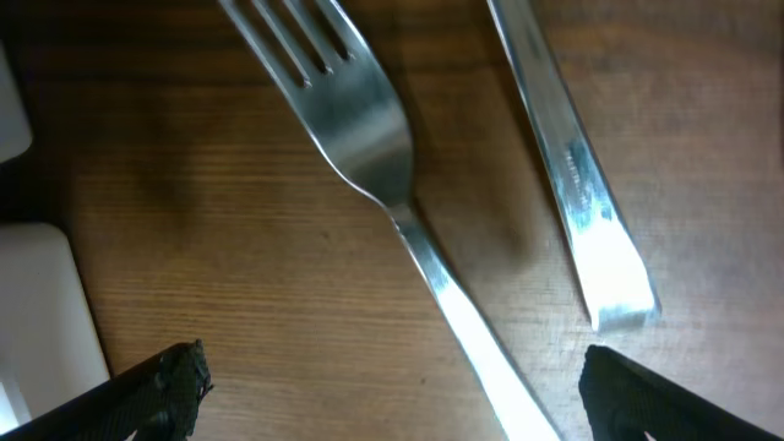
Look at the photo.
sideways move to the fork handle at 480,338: Right 3.0 cm
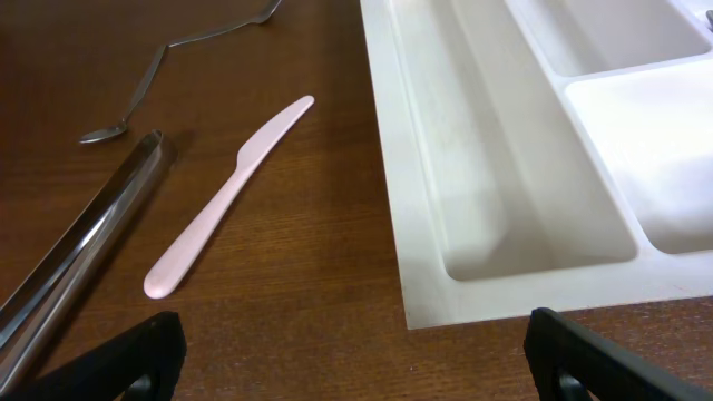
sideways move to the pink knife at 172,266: Left 11.2 cm
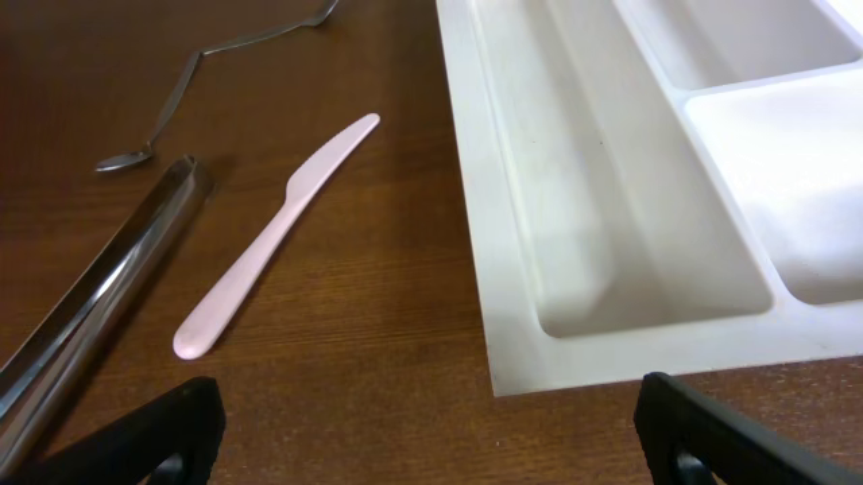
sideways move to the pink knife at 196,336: Left 11.7 cm
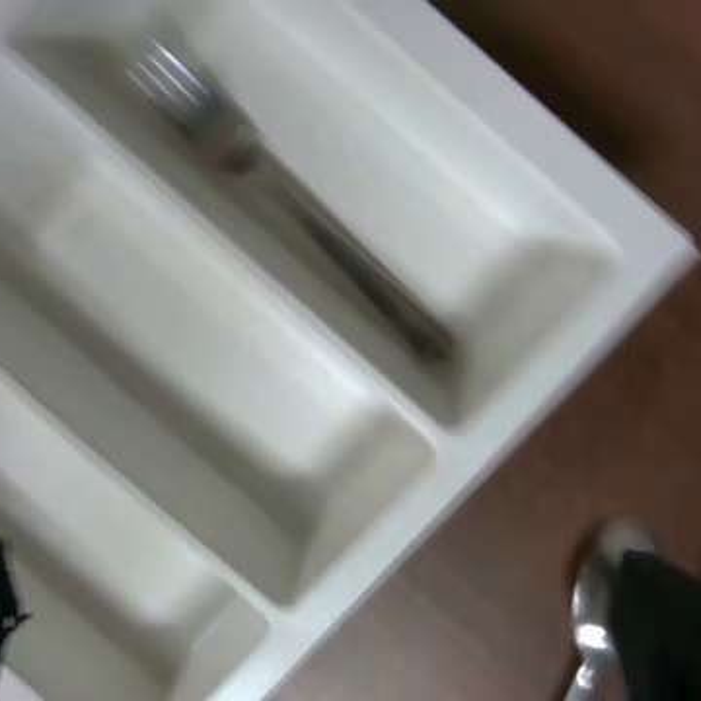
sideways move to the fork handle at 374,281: Right 3.1 cm
